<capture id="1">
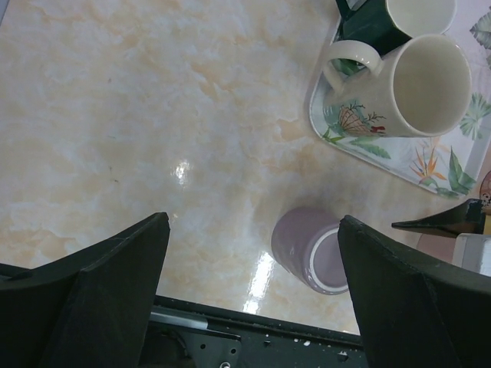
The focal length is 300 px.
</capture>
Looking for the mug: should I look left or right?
right
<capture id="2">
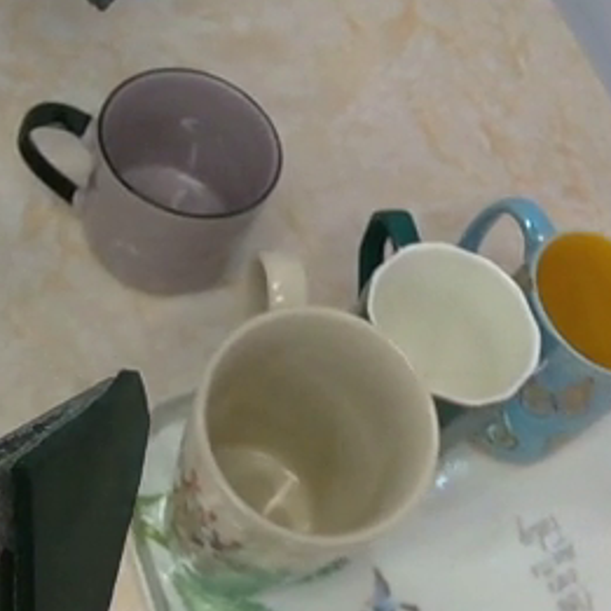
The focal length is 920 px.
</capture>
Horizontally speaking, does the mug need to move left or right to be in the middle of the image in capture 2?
right
